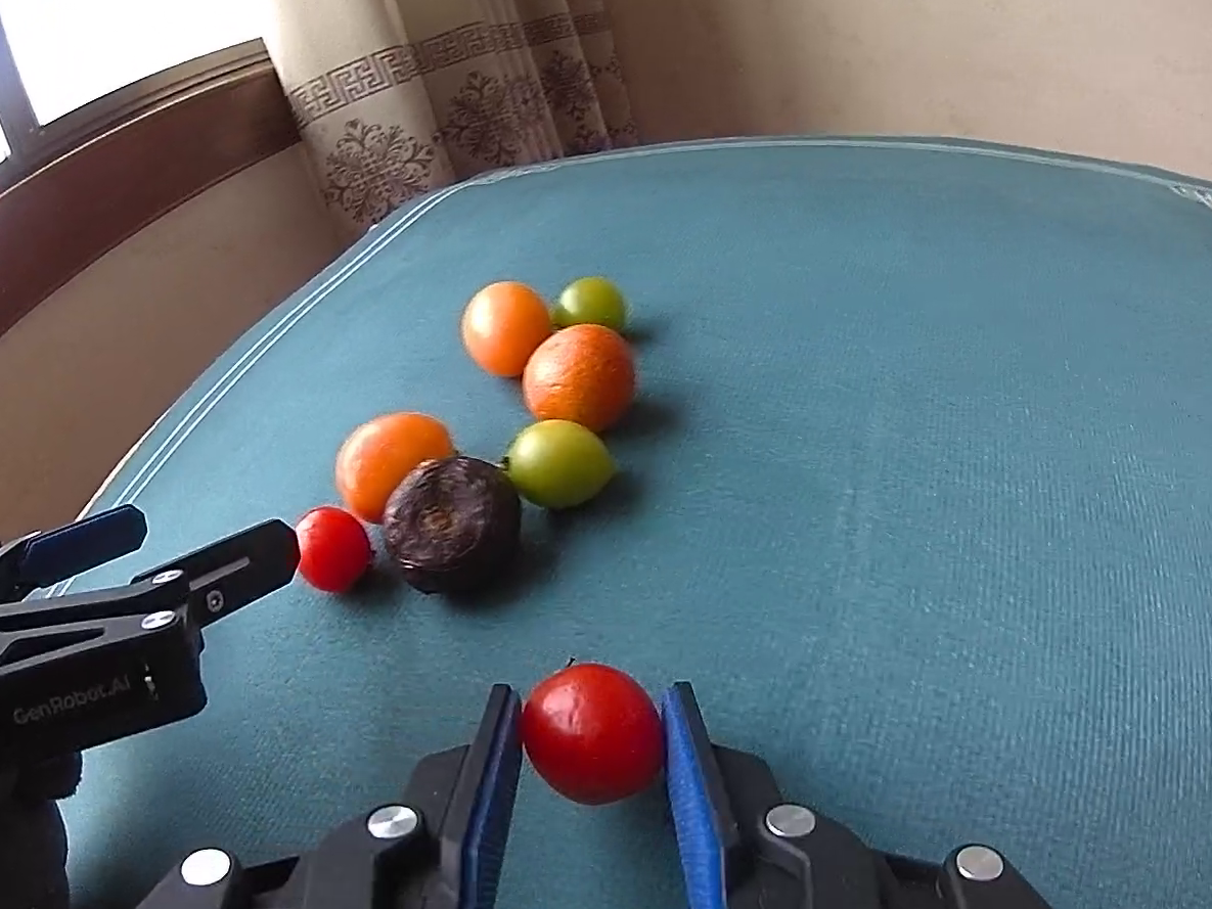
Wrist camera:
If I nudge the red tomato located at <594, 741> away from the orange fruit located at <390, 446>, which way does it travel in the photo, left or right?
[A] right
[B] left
A
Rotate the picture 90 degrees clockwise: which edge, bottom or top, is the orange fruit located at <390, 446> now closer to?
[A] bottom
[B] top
B
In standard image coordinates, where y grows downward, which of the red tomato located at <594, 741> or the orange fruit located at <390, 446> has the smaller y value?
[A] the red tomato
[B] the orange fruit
B
